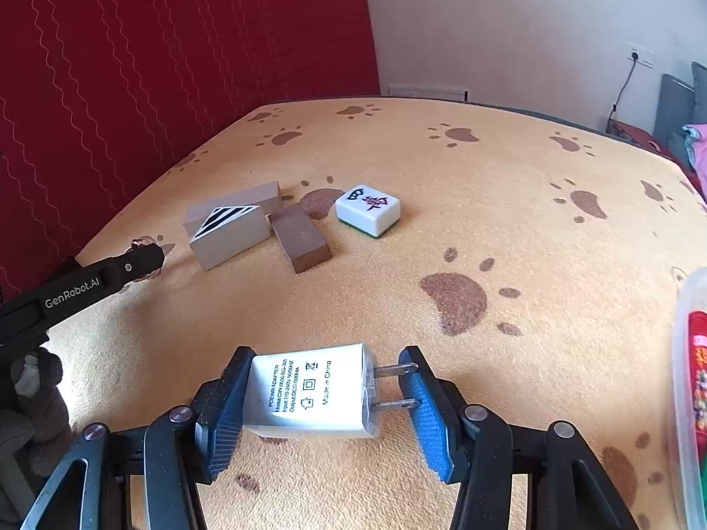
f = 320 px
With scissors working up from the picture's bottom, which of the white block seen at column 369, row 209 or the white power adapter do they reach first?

the white power adapter

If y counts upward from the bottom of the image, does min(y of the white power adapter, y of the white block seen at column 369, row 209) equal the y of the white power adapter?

yes

